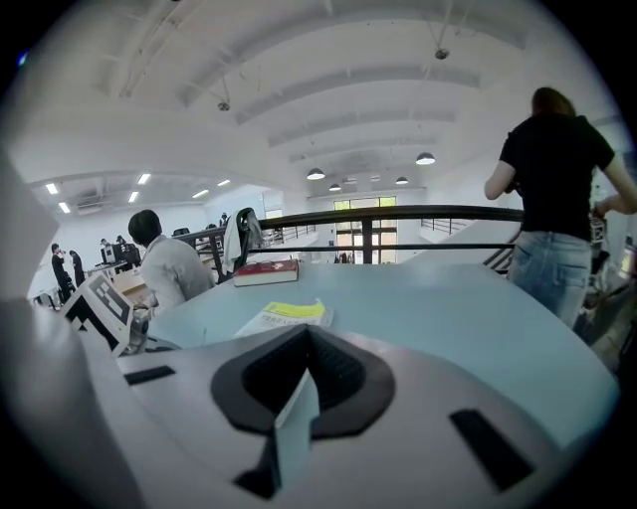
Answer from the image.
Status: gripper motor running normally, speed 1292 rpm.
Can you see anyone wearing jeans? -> Yes, one person is.
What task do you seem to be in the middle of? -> I seem to be handling items on a table, such as the books, though the exact task isn't clear.
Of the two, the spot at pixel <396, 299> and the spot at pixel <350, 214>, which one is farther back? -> Looks like the spot at pixel <350, 214>.
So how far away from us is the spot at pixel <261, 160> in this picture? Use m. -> Estimated at 3.87 meters.
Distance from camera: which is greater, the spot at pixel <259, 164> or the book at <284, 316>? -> The spot at pixel <259, 164> is the farther one.
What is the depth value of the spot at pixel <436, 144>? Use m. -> I'd estimate 3.40 meters.
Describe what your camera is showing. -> A fisheye view shows a pale blue table with books on it, a dark railing behind it, and several people in a large white hall with a curved ceiling.
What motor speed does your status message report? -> The reported motor speed is 1292 rpm.
